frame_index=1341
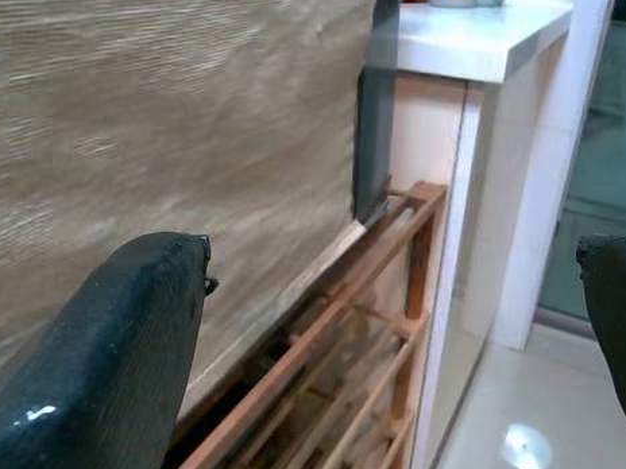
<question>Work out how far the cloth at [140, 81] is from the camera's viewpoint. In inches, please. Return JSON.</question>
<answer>{"estimate_in": 8.1}</answer>
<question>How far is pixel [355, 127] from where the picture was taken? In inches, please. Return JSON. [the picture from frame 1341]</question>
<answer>{"estimate_in": 15.5}</answer>
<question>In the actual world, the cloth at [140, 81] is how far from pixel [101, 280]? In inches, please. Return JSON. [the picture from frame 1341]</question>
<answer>{"estimate_in": 5.9}</answer>
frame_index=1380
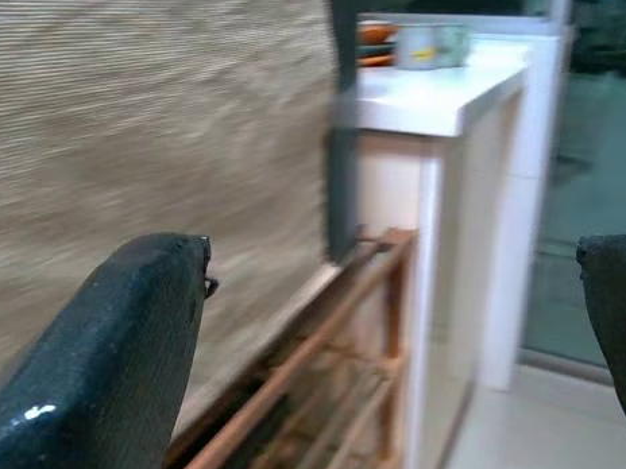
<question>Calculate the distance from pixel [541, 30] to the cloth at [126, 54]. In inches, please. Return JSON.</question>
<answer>{"estimate_in": 35.2}</answer>
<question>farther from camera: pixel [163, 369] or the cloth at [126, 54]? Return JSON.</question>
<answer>{"estimate": "cloth at [126, 54]"}</answer>
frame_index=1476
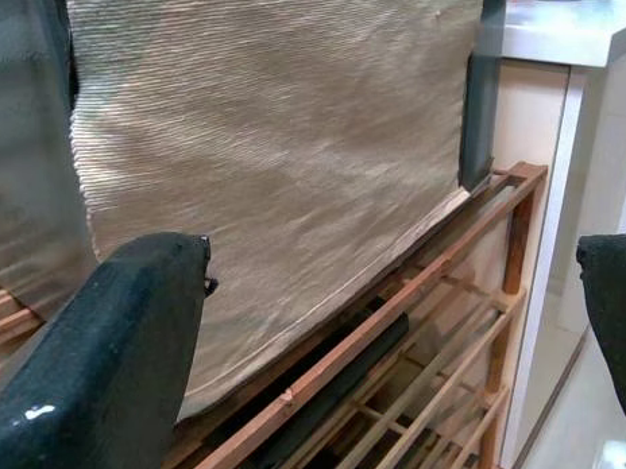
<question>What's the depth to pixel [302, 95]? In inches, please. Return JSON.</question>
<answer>{"estimate_in": 11.1}</answer>
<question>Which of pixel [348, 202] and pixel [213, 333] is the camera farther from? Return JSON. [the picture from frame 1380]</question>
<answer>{"estimate": "pixel [348, 202]"}</answer>
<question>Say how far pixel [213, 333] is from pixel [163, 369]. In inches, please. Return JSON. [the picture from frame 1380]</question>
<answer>{"estimate_in": 10.6}</answer>
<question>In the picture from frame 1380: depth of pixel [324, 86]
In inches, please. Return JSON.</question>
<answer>{"estimate_in": 16.4}</answer>
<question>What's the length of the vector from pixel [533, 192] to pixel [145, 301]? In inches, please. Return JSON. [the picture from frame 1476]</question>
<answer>{"estimate_in": 24.6}</answer>
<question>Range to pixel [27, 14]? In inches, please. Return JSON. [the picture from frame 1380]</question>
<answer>{"estimate_in": 8.2}</answer>
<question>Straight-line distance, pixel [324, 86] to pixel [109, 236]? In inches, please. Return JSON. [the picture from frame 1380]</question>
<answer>{"estimate_in": 8.6}</answer>
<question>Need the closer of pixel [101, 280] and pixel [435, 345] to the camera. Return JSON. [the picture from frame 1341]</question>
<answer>{"estimate": "pixel [101, 280]"}</answer>
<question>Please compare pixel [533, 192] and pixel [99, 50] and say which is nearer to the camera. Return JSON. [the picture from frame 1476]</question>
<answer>{"estimate": "pixel [99, 50]"}</answer>
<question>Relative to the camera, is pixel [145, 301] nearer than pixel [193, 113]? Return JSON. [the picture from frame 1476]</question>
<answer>{"estimate": true}</answer>
